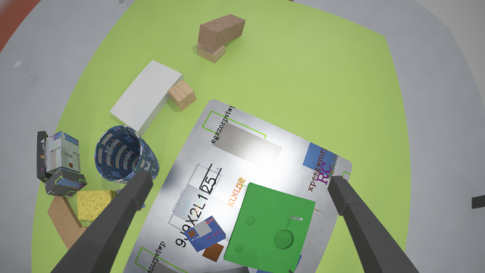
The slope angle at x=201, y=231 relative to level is 34 deg.
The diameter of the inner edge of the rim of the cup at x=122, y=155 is 8.2 cm.
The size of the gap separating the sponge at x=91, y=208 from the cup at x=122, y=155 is 5.1 cm.
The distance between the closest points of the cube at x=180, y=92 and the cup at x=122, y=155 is 10.5 cm.
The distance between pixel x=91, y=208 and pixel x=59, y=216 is 13.4 cm.
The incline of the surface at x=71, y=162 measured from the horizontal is 90 deg.
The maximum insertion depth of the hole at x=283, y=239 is 1.0 cm.
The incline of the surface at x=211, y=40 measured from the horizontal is 72 deg.
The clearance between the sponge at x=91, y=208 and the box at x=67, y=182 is 1.2 cm.
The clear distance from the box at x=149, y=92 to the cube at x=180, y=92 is 0.6 cm.
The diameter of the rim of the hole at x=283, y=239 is 3.9 cm.
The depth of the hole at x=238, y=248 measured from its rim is 0.3 cm.
